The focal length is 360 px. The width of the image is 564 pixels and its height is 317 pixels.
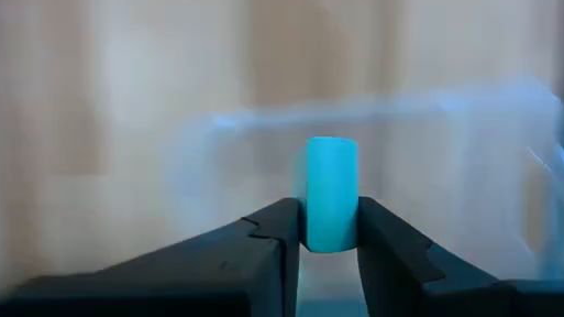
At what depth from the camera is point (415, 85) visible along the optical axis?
25.0cm

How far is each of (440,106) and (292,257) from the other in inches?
8.18

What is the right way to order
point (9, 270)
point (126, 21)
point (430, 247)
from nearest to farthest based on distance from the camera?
point (430, 247)
point (126, 21)
point (9, 270)

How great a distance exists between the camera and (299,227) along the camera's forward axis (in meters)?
0.10

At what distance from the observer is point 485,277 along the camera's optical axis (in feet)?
0.20

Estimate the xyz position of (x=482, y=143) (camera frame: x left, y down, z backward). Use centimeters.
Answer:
(-15.0, -1.1, -26.2)

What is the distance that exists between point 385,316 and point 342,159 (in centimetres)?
4.1

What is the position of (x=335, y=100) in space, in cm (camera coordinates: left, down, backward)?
(-3.7, -4.0, -24.6)

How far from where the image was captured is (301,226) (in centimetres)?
9.8

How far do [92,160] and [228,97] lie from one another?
3.88 inches

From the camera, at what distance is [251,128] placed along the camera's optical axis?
244 mm

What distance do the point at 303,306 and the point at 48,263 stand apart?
0.18 m

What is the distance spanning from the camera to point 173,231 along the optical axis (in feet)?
0.83

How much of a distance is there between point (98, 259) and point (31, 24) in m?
0.16

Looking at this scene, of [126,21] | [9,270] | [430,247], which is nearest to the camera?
[430,247]

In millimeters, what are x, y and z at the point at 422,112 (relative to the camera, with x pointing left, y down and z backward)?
(-101, -33, -253)

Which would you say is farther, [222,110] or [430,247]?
[222,110]

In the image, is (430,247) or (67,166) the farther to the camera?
(67,166)

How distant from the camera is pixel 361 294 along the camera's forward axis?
0.27 m

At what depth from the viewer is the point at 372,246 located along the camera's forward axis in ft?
0.28

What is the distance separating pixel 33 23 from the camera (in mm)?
221

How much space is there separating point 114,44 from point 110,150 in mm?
68
